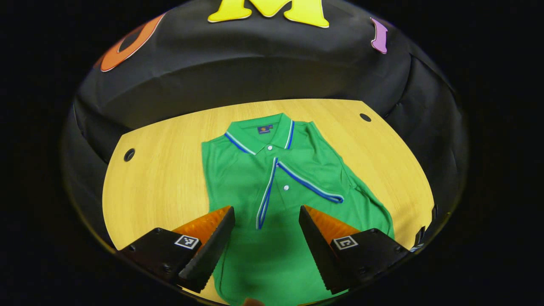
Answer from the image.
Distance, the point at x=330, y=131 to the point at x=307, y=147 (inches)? Estimated: 4.3 in.
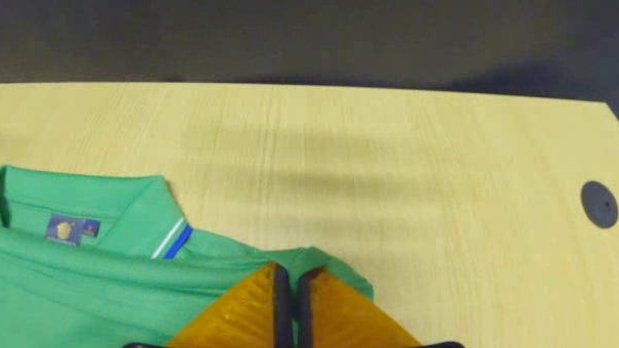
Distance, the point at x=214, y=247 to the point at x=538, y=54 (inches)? Estimated: 12.8 in.
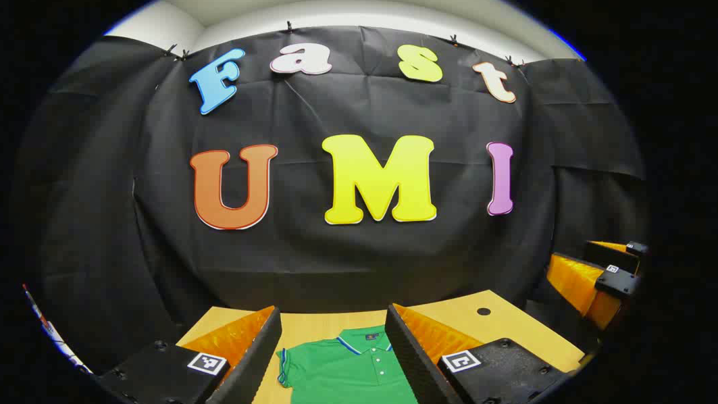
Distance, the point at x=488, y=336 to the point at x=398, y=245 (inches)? Estimated: 16.9 in.
